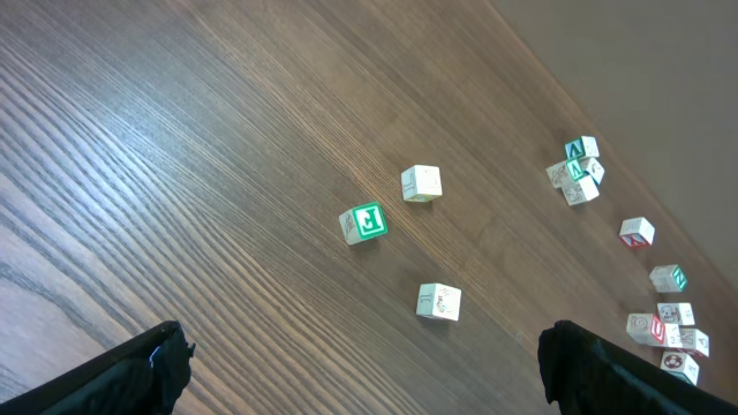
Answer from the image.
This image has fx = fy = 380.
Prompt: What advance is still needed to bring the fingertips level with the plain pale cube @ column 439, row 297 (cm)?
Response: 20.6

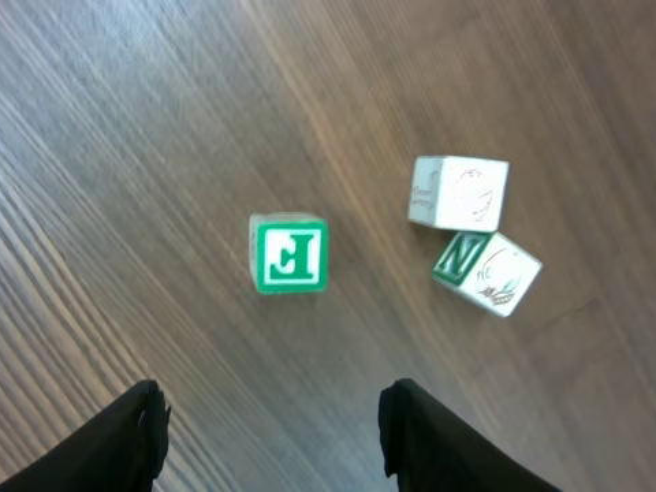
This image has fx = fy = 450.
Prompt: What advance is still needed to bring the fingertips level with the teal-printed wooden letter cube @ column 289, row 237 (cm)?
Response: 8.9

